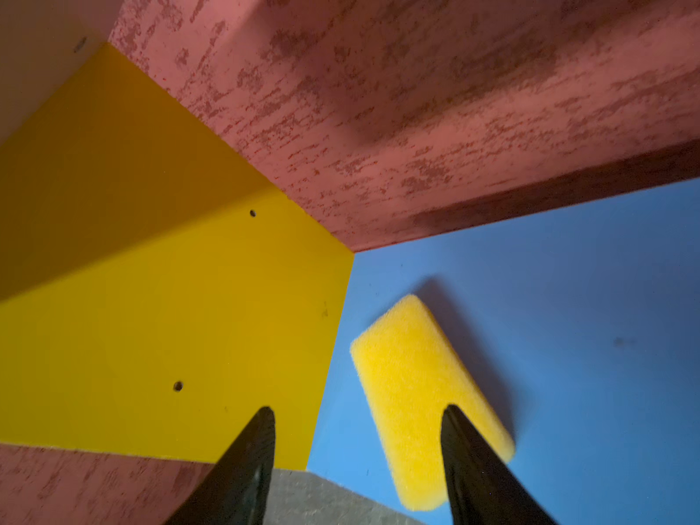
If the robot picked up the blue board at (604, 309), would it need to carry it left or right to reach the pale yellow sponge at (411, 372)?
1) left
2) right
1
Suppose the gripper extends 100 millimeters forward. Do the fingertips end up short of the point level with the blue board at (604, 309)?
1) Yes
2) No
2
